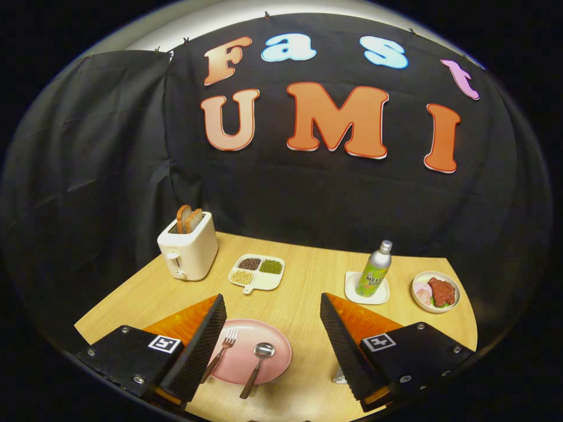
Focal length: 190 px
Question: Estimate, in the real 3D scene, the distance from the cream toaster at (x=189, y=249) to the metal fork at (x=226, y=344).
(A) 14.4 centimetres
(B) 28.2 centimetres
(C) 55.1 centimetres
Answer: B

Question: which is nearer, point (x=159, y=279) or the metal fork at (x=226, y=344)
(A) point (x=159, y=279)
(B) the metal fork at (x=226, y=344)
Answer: B

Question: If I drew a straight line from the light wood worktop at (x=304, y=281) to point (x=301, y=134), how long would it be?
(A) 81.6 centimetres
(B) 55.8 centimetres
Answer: B

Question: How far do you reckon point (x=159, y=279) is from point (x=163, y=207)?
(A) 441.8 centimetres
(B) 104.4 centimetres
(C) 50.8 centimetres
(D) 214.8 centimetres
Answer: C

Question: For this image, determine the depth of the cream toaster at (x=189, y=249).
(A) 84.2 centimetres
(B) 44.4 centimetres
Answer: B

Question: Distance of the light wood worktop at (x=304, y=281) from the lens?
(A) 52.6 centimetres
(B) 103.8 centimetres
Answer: A

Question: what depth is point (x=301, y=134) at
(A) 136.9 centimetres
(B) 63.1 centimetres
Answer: B

